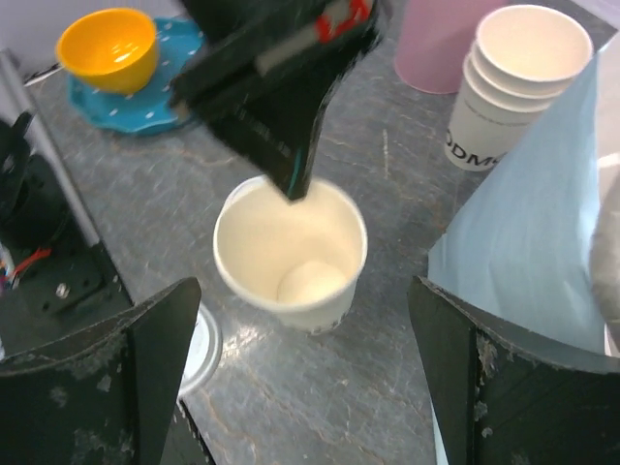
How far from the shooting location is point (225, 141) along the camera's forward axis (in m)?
0.200

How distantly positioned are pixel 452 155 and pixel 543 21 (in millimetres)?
142

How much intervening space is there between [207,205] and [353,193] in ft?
0.521

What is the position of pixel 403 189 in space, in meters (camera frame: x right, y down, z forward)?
(0.104, -0.048, 0.414)

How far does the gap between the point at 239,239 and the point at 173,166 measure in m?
0.234

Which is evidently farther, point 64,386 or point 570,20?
point 570,20

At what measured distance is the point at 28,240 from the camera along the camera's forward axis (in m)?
0.362

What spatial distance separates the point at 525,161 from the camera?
168mm

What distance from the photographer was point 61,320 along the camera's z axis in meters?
0.358

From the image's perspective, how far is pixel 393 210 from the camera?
0.403 metres

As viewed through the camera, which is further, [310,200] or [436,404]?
[310,200]

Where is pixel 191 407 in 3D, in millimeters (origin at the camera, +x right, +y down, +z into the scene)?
(-101, 151, 326)

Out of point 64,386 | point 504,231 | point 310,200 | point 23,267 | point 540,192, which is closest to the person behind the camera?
point 64,386

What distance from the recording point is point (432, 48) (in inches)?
16.54

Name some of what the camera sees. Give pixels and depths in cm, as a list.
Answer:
- orange bowl [107, 48]: 46.9 cm
- lidless white paper cup [291, 254]: 29.5 cm

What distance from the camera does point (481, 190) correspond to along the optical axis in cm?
23.4

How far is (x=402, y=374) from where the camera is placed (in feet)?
1.091

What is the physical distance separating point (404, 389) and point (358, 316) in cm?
7.4
